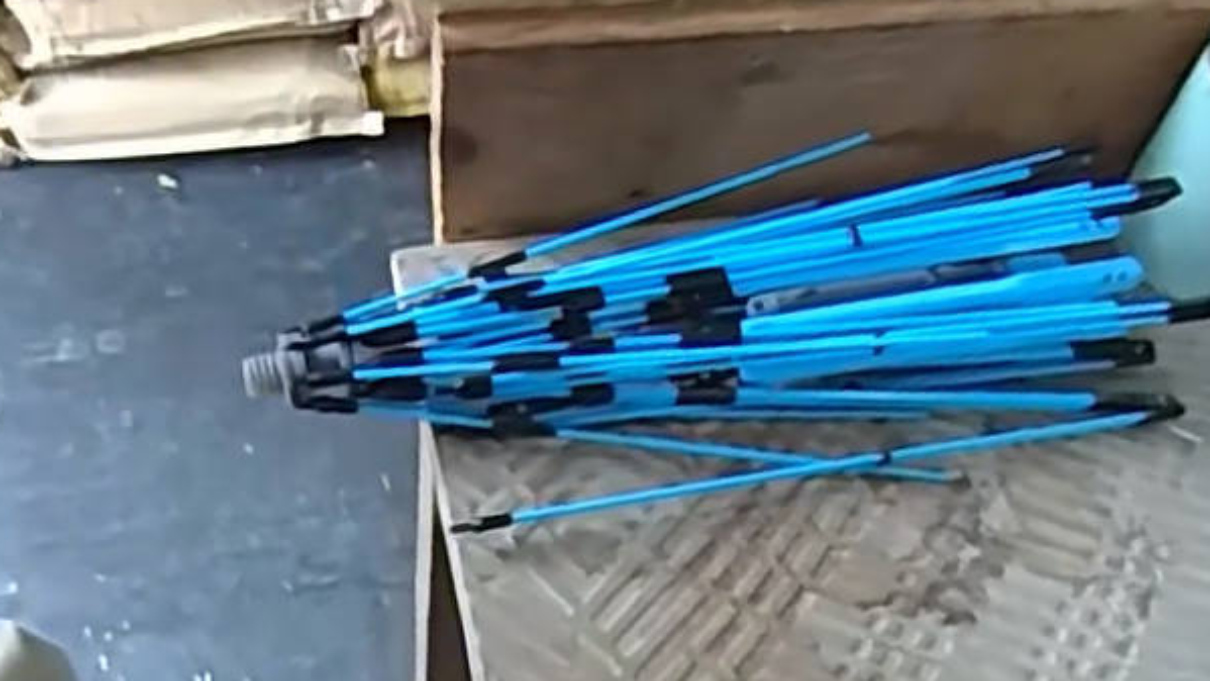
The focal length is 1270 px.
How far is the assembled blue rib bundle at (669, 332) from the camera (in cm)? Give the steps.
Edge pixels: (243, 387), (1144, 276)
Real span ≈ 30.9 cm
Apparent span = √((1144 - 243)² + (387 - 276)²) = 908 px
Depth = focal length × real span / apparent span = 1270 × 30.9 / 908 = 43.2 cm
